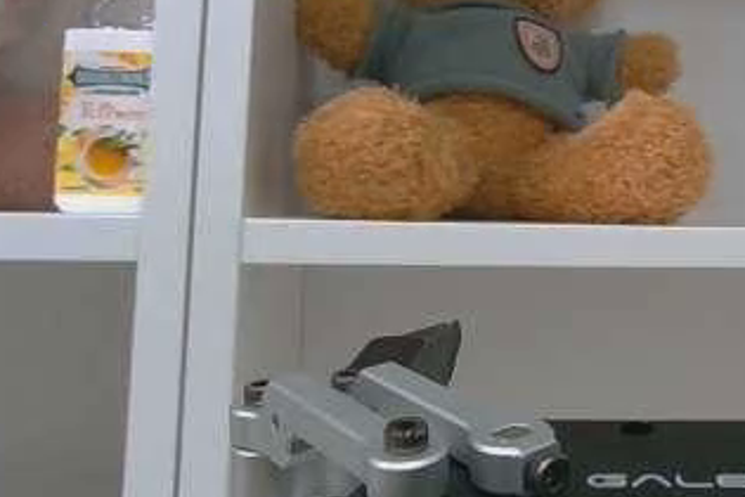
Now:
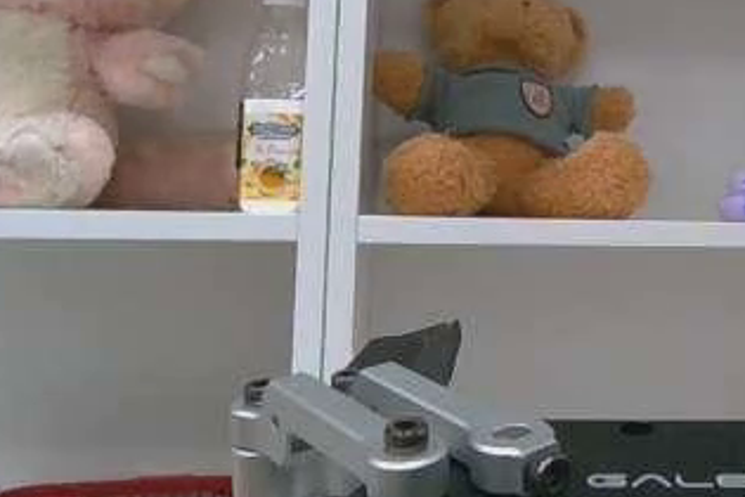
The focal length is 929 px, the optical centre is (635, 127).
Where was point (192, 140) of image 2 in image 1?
[24, 106]
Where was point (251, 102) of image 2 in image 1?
[76, 34]
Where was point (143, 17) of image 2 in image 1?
out of view
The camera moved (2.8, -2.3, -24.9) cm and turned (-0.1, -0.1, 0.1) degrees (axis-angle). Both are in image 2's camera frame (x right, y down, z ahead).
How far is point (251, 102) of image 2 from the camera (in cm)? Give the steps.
Match in image 1: (76, 34)
Lens distortion: small
With the camera's turn undone = (76, 34) rotated by (0.1, 0.1, -0.1) degrees = (78, 33)
Parallax in x = 78 - 251 = -173 px
Pixels from centre = 78 - 635 = -557 px
Depth = (focal length × move right - pixels from centre × move ahead) / parallax = (929 × 2.8 - (-557) × (-24.9)) / (-173) = (2601.2 - 13869.3) / (-173) = -11268.1 / (-173) = 65.1 cm
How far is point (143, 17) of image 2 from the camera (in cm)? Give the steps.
Match in image 1: out of view, so can't triangulate
Depth ≈ 73.4 cm
